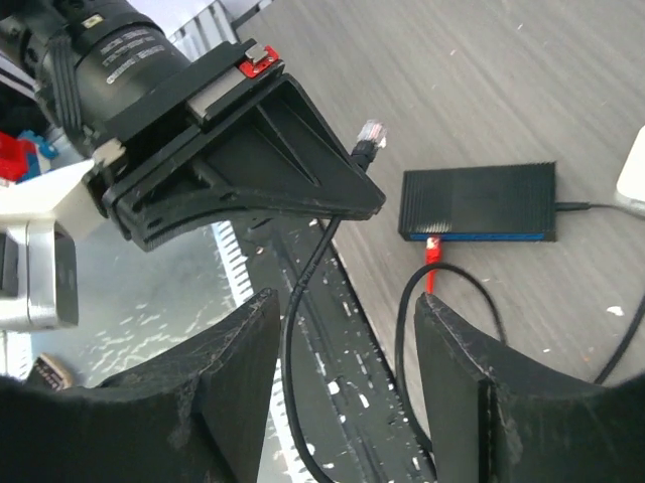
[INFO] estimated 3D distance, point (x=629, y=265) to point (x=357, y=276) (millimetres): 242
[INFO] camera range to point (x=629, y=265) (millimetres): 335
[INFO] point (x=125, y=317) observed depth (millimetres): 575
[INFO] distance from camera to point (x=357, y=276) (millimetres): 446
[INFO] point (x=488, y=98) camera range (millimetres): 438
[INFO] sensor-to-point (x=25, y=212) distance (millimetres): 167
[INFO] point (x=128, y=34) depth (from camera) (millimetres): 191
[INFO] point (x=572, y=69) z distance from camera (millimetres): 405
